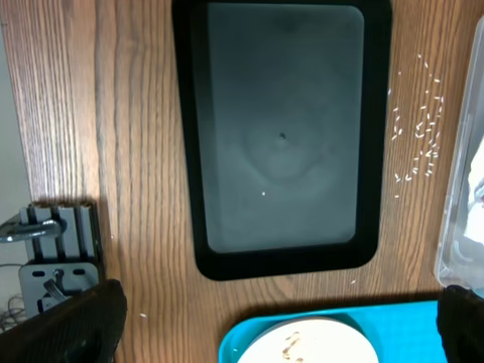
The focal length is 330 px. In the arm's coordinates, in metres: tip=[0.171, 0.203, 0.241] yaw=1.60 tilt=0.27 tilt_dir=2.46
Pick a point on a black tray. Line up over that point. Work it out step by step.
Black tray: pixel (283, 61)
Where the gripper would land: (239, 155)
Gap right in the picture ≈ 0.045 m
Gap up in the picture ≈ 0.092 m
Picture right, in the arm's axes = (cos(yaw), sin(yaw)) = (cos(1.60), sin(1.60)) = (-0.029, 1.000)
Picture up, in the arm's axes = (-sin(yaw), cos(yaw)) = (-1.000, -0.029)
Move = gap right * picture right + gap up * picture up = 0.045 * (-0.029, 1.000) + 0.092 * (-1.000, -0.029) = (-0.093, 0.042) m
Goal = tip + move = (0.171, 0.203) + (-0.093, 0.042) = (0.078, 0.245) m
Length of the move = sqrt((-0.093)^2 + 0.042^2) = 0.102 m
Already lined up (within 0.02 m)? 0.102 >= 0.02, so no
